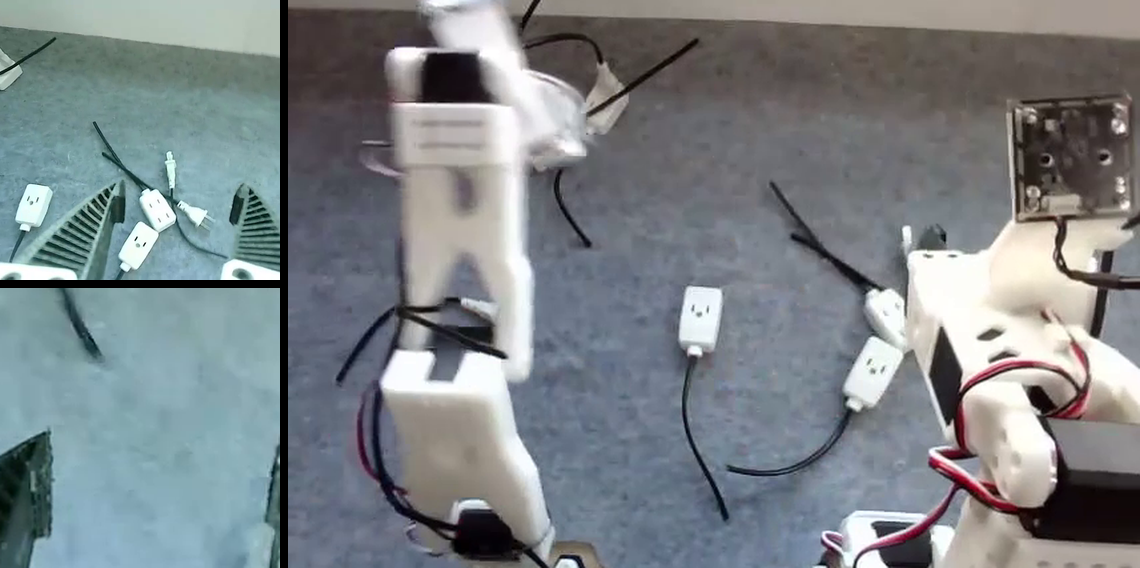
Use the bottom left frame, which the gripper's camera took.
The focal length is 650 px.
**Which object lies further away from the lens, the point at (120, 562) or the point at (15, 529)?
Options: the point at (120, 562) | the point at (15, 529)**
the point at (120, 562)

**Tell me the distance from the viewpoint to the point at (189, 440).
Options: 179mm | 251mm | 128mm | 352mm**
251mm

**Guess how far the point at (0, 394) is from the lens.
Options: 114mm | 482mm | 235mm**
235mm

**What is the true 3D distance from the point at (144, 526) to the point at (273, 454)?
Options: 57mm | 16mm | 30mm | 9mm**
57mm

